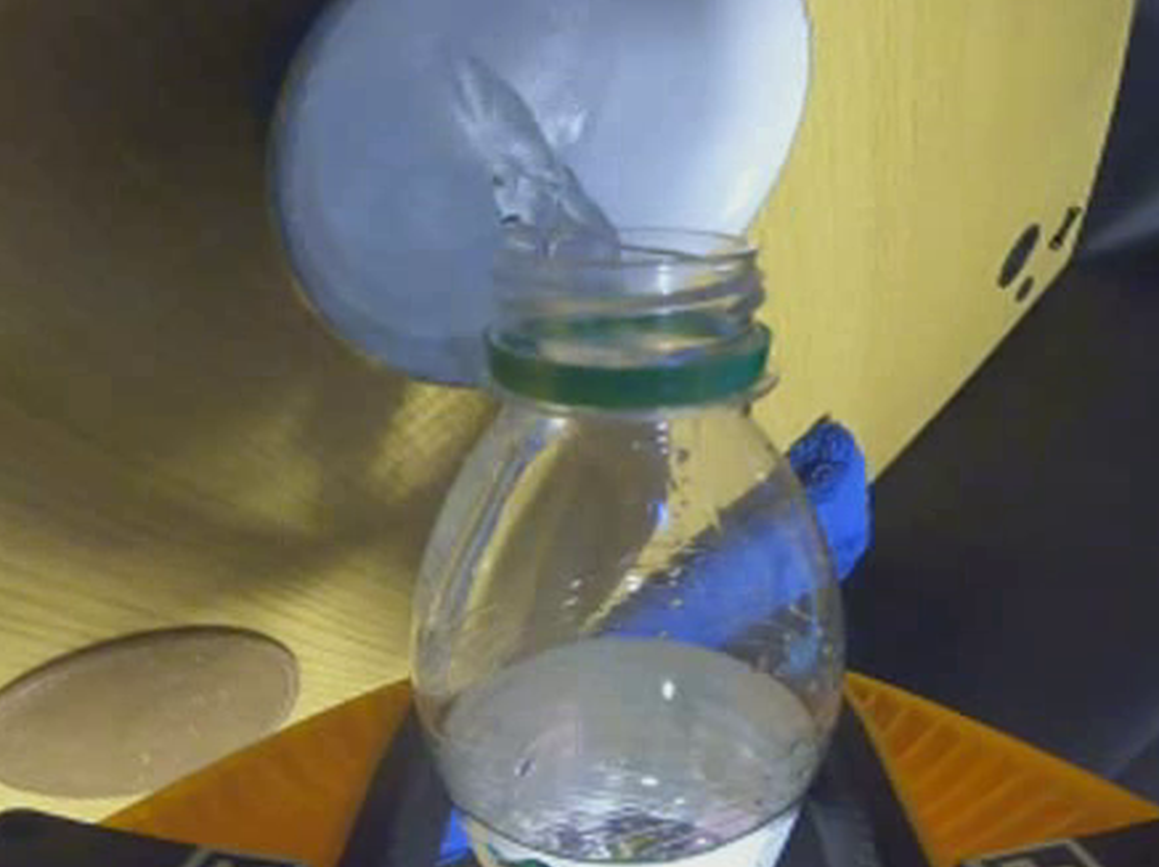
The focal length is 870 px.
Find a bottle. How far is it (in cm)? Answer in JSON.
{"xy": [627, 656], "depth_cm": 10.5}
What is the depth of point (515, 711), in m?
0.11
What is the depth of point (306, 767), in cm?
11.4
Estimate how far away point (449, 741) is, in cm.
11.5
